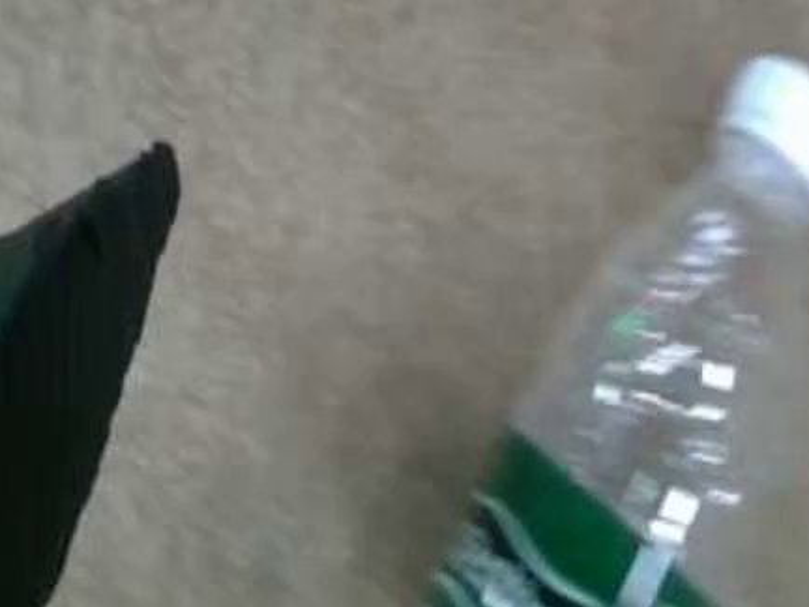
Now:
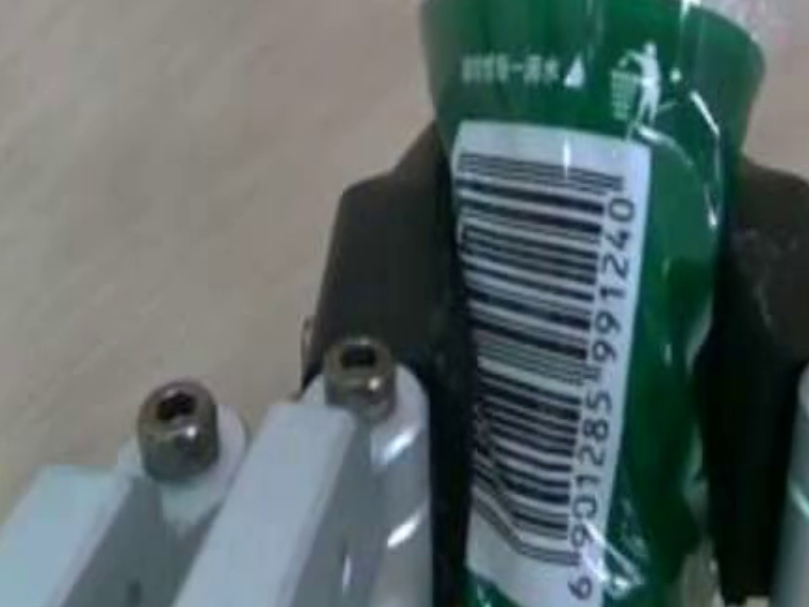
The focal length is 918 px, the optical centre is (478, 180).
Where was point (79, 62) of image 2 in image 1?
[469, 117]
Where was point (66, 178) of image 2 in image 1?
[443, 199]
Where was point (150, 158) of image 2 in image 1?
[504, 208]
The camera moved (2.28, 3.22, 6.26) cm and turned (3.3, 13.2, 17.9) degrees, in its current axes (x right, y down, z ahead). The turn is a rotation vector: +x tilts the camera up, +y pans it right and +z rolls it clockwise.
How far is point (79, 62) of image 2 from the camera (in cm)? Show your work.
In image 1: (469, 117)
Lens distortion: small, but non-square pixels can throw off triangulation
Depth by eye ≈ 20.4 cm
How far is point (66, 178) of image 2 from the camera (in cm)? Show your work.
In image 1: (443, 199)
Lens distortion: small
With the camera's turn undone = (443, 199) rotated by (-3.3, -13.2, -17.9) degrees = (245, 297)
Shift in x = 245 − 66 = 179 px
Pixels from centre = 245 − 478 = -233 px
Depth = (focal length × move right − pixels from centre × move ahead) ÷ shift = (918 × 2.28 − (-233) × 6.26) ÷ 179 = (2093.04 − (-1458.58)) ÷ 179 = 3551.62 ÷ 179 = 19.8 cm
